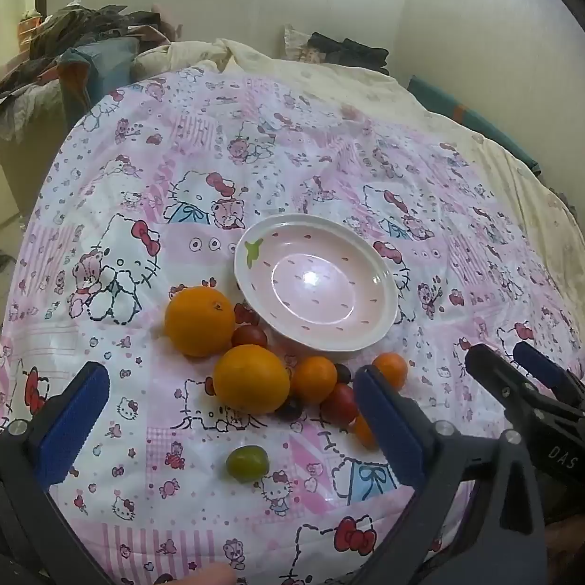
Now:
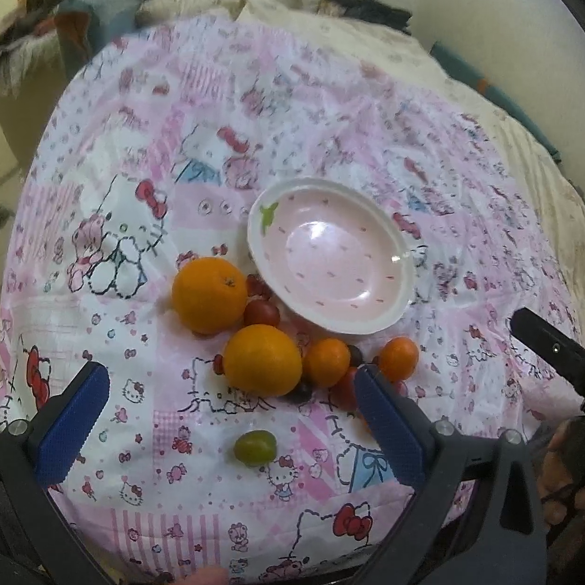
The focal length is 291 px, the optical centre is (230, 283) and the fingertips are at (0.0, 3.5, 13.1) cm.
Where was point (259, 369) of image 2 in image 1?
[248, 383]
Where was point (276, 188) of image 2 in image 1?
[261, 225]
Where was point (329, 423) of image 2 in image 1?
[321, 439]
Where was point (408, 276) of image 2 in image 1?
[391, 297]
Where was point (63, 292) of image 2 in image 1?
[63, 318]
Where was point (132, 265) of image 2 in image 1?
[128, 295]
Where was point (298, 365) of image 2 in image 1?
[286, 381]
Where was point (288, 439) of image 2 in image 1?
[280, 455]
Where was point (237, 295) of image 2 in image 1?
[226, 319]
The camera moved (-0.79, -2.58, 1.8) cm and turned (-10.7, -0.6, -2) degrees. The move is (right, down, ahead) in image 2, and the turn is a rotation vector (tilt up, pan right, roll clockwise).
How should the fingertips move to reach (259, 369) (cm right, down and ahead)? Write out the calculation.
In image 1: (248, 383)
Lens distortion: small
Corrected for the turn = (248, 383) rotated by (10.7, 0.6, 2) degrees = (248, 326)
Disparity in y = 326 - 369 = -43 px
Pixels from centre = 326 - 283 = 43 px
Depth = (focal length × move down - pixels from centre × move ahead) / disparity = (291 × (-2.58) - 43 × 1.8) / (-43) = (-750.78 - 77.4) / (-43) = -828.18 / (-43) = 19.3 cm
Right of the camera ≈ 2.0 cm
Down from the camera ≈ 6.0 cm
Offset = (right, down, depth) - fingertips = (2.0, 6.0, 19.3) - (0.0, 3.5, 13.1) = (2.0, 2.5, 6.2) cm
If I closed now, would that point be between the fingertips? no
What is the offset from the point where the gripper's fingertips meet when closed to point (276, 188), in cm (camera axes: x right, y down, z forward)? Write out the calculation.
In image 1: (261, 225)
Lens distortion: too large to triangulate
Depth ≈ 31.2 cm
Right of the camera ≈ 5.2 cm
Down from the camera ≈ -10.7 cm
Offset = (right, down, depth) - fingertips = (5.2, -10.7, 31.2) - (0.0, 3.5, 13.1) = (5.2, -14.2, 18.1) cm
If I closed now, would that point be between the fingertips? no
